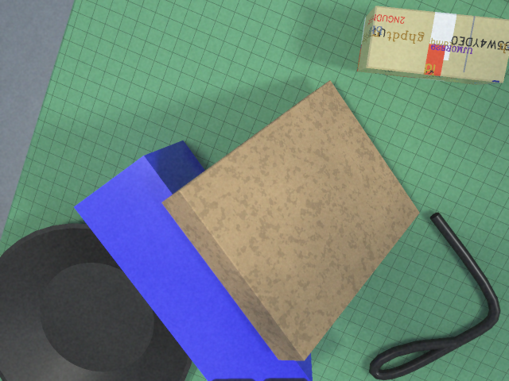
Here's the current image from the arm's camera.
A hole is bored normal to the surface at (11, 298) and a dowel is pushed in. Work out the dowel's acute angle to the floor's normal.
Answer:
33 degrees
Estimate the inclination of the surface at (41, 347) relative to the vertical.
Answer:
60 degrees
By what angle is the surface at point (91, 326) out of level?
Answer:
0 degrees
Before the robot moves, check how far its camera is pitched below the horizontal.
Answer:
78 degrees
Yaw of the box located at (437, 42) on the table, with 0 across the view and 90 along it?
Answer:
6 degrees
